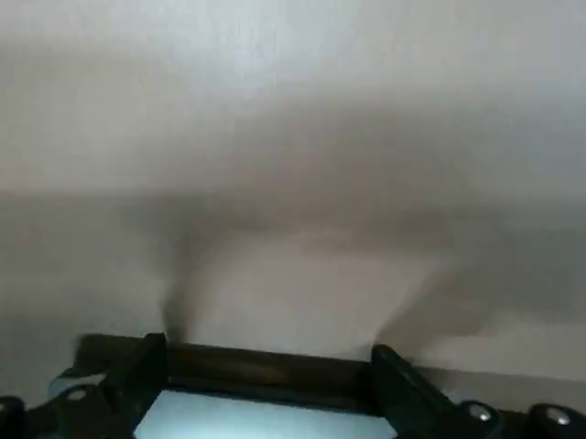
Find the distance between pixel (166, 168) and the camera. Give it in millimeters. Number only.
129
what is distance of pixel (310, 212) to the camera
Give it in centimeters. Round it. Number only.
12
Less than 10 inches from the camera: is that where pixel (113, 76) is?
Yep
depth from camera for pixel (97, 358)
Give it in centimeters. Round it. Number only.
16
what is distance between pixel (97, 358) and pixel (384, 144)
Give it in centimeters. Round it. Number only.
15
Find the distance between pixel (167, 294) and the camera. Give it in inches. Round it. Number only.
6
